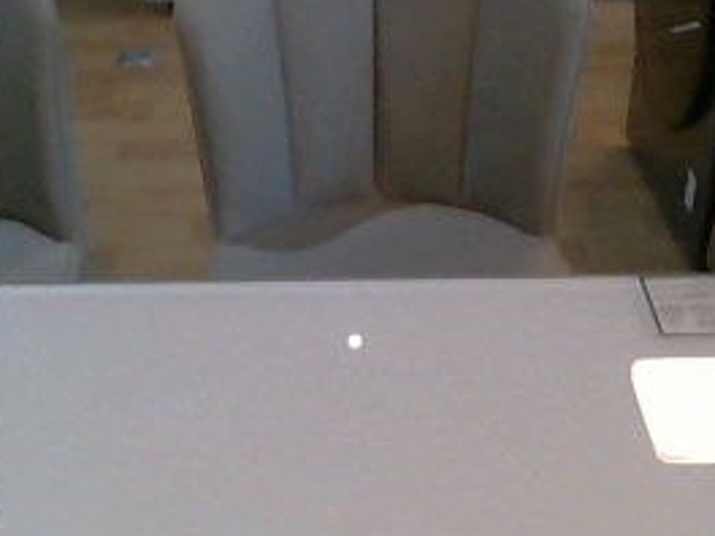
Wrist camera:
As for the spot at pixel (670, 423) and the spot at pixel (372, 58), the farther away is the spot at pixel (372, 58).
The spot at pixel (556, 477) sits 63 centimetres from the camera.
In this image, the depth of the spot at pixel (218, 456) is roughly 65 centimetres.
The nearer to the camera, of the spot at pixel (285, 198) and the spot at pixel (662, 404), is the spot at pixel (662, 404).
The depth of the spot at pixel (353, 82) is 135 centimetres.
